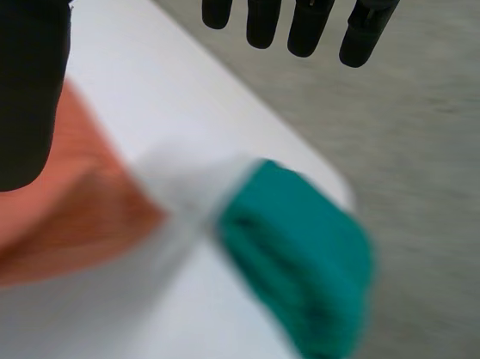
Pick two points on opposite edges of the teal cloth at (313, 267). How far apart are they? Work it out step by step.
Real size ≈ 16.5 cm
Opposite edges: (247, 180), (361, 331)
Apparent size = sqrt((361 - 247)^2 + (331 - 180)^2) = 189 px
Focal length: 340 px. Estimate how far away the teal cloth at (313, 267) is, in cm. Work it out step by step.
Distance = focal length * real size / apparent size = 340 * 16.5 / 189 = 29.7 cm
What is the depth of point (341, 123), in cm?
63.8
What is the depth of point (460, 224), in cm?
63.8
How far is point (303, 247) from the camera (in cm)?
29.0
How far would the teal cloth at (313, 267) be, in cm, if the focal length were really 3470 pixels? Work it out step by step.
Distance = focal length * real size / apparent size = 3470 * 16.5 / 189 = 302.9 cm
